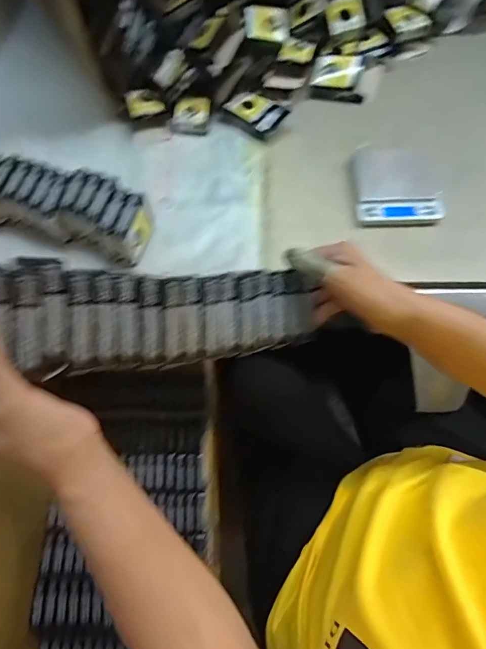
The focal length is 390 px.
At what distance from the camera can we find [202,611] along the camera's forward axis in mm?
253

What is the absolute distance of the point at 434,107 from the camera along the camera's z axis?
722mm

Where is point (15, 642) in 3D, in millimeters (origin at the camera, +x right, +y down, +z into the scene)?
(-356, 497, 549)

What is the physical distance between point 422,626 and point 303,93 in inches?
27.42

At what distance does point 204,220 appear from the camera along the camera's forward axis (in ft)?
1.821

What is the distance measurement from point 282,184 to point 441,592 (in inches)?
20.12

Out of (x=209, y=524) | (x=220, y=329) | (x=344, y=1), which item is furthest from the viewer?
(x=344, y=1)

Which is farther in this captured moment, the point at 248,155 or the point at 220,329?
the point at 248,155

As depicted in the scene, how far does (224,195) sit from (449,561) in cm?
48.3

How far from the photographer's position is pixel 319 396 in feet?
1.971

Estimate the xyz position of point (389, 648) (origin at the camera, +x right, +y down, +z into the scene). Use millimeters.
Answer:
(82, 183, 211)

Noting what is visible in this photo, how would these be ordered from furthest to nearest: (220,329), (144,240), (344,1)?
1. (344,1)
2. (144,240)
3. (220,329)

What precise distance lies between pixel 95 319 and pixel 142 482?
1.792ft

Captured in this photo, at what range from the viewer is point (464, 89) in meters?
0.745

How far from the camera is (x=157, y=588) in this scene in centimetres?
24.2

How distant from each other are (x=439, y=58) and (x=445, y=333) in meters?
0.635

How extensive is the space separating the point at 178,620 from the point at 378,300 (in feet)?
0.950

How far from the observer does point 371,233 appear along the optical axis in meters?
0.545

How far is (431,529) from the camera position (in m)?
0.298

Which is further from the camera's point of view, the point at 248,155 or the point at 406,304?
the point at 248,155

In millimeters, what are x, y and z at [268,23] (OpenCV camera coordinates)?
(37, -464, 637)

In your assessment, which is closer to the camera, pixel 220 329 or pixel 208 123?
pixel 220 329

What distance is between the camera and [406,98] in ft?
2.272
